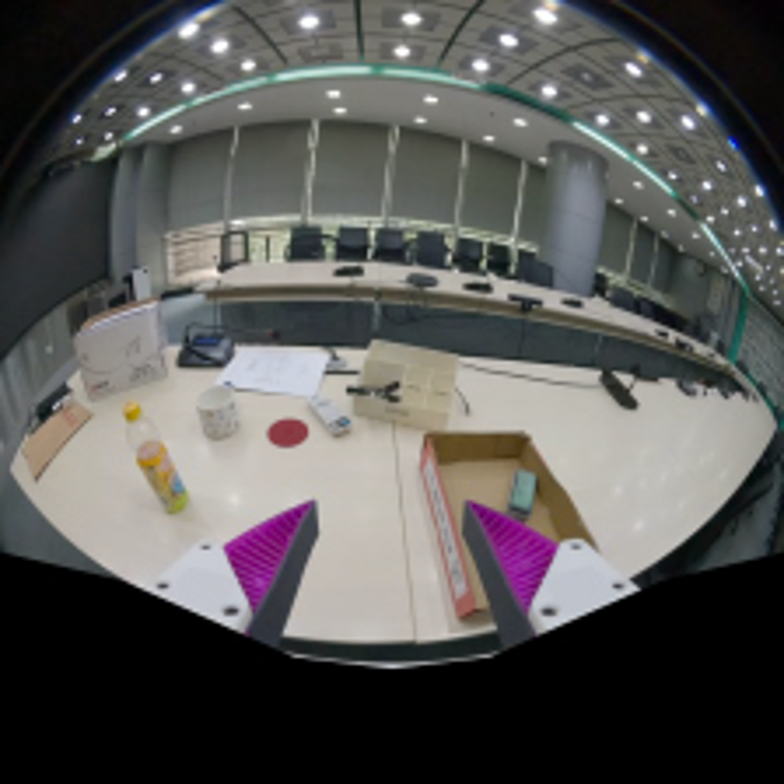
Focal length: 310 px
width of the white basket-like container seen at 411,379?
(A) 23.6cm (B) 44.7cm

A

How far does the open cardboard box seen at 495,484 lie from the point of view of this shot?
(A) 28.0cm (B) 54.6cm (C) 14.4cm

B

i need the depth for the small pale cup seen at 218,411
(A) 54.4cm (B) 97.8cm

A

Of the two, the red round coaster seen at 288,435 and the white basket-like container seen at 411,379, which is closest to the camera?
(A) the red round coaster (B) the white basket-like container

A

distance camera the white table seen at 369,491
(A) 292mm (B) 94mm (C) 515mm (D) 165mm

C

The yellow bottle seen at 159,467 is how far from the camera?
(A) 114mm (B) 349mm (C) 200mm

B

